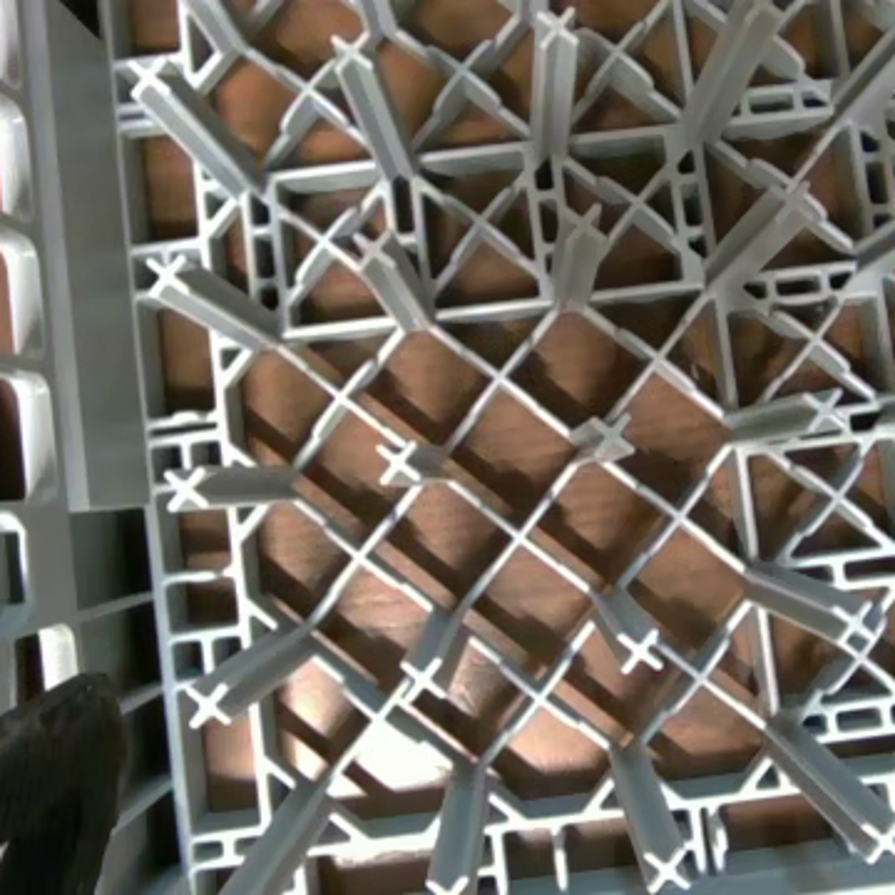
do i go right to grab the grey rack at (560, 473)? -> Yes
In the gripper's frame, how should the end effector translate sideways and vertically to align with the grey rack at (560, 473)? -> 10 mm to the right, 53 mm down
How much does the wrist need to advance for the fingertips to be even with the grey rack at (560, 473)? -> 176 mm
